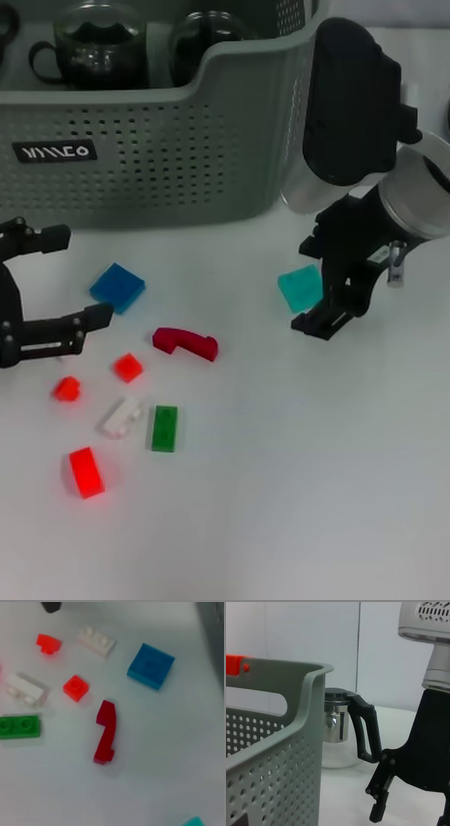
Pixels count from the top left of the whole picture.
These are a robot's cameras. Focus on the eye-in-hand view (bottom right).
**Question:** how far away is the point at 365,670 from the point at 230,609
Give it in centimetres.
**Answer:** 47.7 centimeters

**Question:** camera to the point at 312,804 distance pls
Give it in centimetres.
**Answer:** 31.9 centimeters

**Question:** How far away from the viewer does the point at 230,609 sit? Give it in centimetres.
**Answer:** 51.5 centimeters

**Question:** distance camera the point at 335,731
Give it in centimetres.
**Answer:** 54.0 centimeters

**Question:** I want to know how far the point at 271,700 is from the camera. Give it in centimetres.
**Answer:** 62.9 centimeters

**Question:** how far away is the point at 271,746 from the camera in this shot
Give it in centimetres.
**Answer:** 22.1 centimeters

